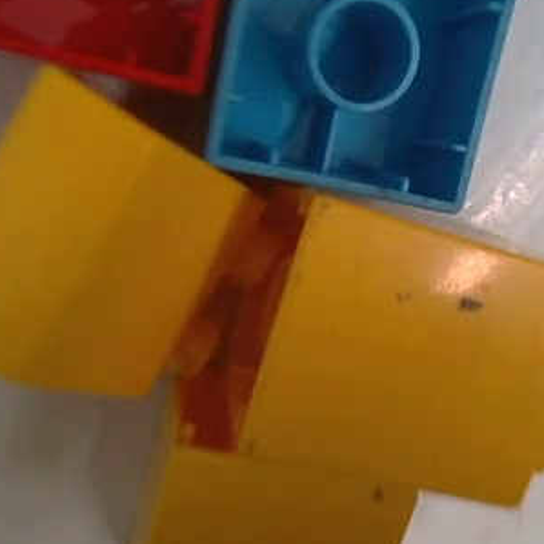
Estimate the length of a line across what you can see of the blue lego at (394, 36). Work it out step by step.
True size ≈ 3.1 cm
Edge pixels: (233, 6), (500, 57)
Size in the image = √((500 − 233)² + (57 − 6)²) = 272 px
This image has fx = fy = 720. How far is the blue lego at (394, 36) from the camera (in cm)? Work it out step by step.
Depth = focal length × true size / size in the image = 720 × 3.1 / 272 = 8.2 cm
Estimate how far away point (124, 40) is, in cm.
7.8
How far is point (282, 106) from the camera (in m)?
0.091
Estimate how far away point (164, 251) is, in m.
0.082
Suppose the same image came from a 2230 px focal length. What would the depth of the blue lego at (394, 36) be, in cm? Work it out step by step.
Depth = focal length × true size / size in the image = 2230 × 3.1 / 272 = 25.4 cm
